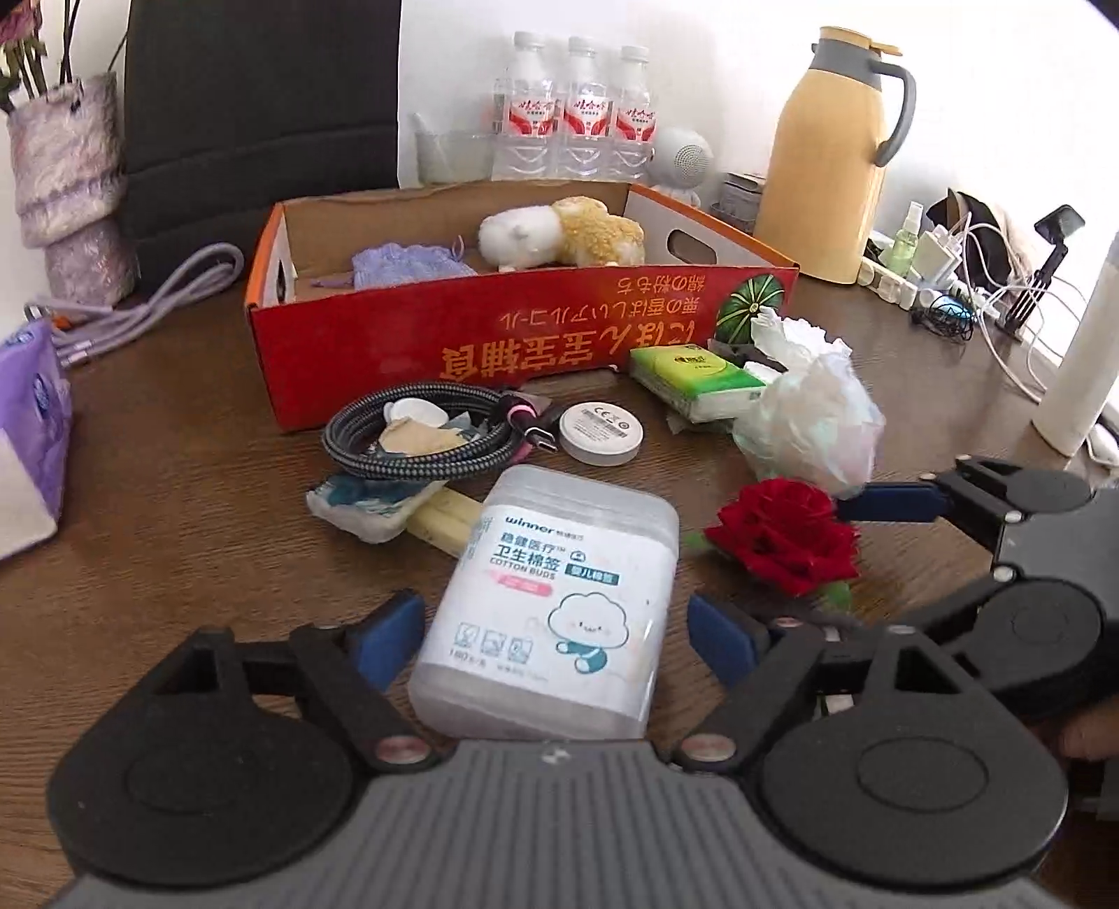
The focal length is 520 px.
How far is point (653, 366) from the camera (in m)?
0.28
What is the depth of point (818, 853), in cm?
3.8
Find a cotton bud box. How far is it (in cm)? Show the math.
Pixel: (553, 602)
Opposite edges: (444, 591), (664, 637)
Size in the image = sqrt((664 - 444)**2 + (637 - 591)**2) = 225 px
Physical size ~ 6.0 cm
Distance from the camera = focal length * physical size / size in the image = 520 * 6.0 / 225 = 13.9 cm
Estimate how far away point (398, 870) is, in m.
0.04
